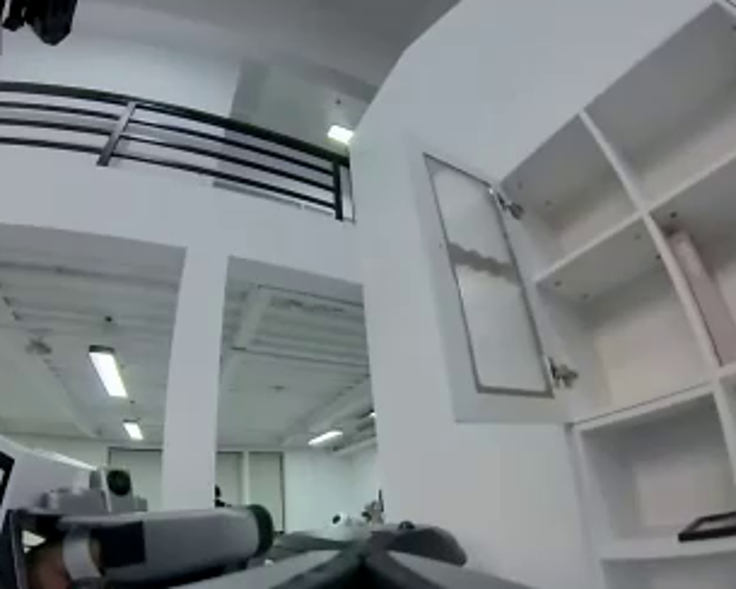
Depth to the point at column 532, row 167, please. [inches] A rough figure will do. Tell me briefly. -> Roughly 36 inches.
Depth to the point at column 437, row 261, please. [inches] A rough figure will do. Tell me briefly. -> Estimated at 26 inches.
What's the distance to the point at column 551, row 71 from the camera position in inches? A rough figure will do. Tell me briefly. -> Maybe 46 inches.
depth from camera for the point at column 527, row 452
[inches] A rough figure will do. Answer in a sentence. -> The depth is 37 inches.
